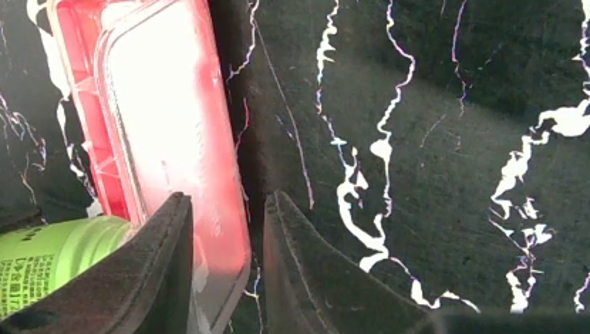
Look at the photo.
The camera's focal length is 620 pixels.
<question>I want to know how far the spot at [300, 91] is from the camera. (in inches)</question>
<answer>roughly 8.2 inches</answer>
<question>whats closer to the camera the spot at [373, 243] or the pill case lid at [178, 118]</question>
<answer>the pill case lid at [178, 118]</answer>
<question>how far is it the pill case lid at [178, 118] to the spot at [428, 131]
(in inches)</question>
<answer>roughly 3.1 inches</answer>
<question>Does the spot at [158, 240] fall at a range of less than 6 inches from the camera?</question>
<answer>yes</answer>
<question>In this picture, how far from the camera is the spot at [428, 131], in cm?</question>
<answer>roughly 19.7 centimeters</answer>
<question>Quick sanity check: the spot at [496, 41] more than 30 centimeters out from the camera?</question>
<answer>no</answer>
